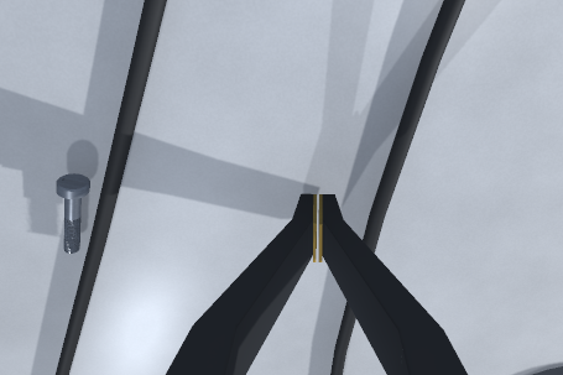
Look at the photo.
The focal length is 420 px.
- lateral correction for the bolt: left
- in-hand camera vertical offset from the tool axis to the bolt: up by 0.007 metres
